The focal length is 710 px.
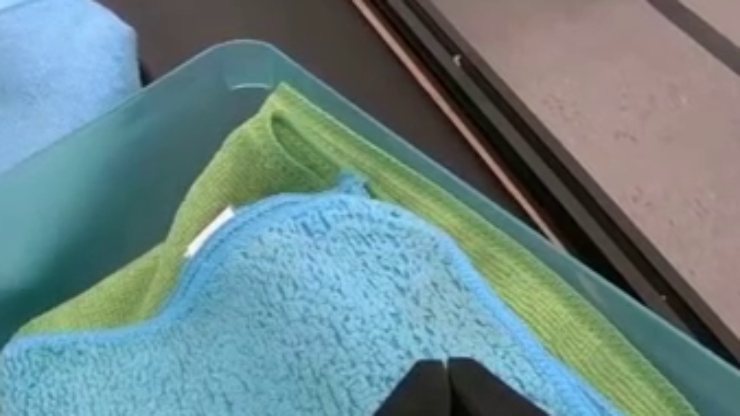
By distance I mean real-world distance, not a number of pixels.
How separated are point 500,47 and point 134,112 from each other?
1.529 m

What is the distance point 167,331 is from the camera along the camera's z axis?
0.218 m

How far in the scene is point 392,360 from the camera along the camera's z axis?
0.627 ft

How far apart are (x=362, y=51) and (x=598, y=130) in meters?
1.228

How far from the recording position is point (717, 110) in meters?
1.541

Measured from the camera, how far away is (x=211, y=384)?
0.204 meters

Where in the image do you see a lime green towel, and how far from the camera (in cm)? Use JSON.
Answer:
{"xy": [325, 154], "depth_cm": 24.9}

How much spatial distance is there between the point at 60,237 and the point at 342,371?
0.132 m

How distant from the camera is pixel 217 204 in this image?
0.251m

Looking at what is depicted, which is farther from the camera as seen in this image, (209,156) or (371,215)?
(209,156)

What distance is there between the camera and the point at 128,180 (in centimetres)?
27.1

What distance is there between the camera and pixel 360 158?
0.247 metres

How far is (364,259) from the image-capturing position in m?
0.214

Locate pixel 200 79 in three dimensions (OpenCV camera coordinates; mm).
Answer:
(-65, -48, 276)

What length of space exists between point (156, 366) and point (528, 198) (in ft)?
0.578

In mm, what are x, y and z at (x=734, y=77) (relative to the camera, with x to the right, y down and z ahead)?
(817, -289, 1606)

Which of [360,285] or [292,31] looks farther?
[292,31]

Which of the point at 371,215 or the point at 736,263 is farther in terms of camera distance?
the point at 736,263

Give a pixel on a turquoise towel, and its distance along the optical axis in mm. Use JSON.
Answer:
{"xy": [261, 384], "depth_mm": 198}
